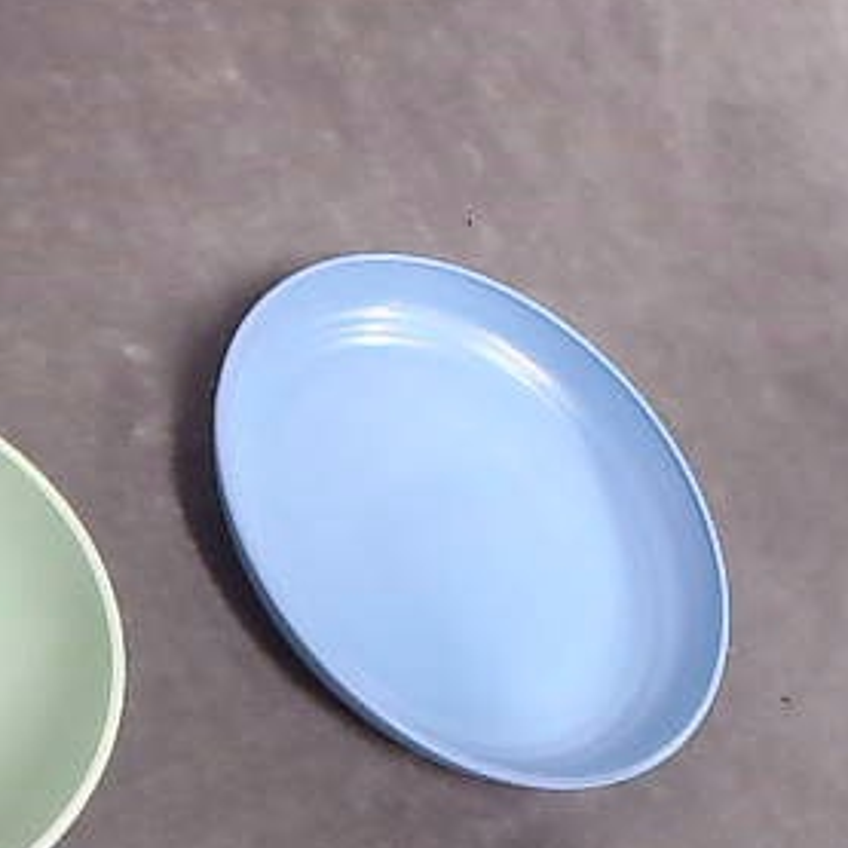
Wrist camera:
Distance of the plate at (x=472, y=525) from the lens?
The camera sees the plate at (x=472, y=525) at a depth of 48.0 centimeters.
Wider than 50 centimeters? I mean the plate at (x=472, y=525).
No.
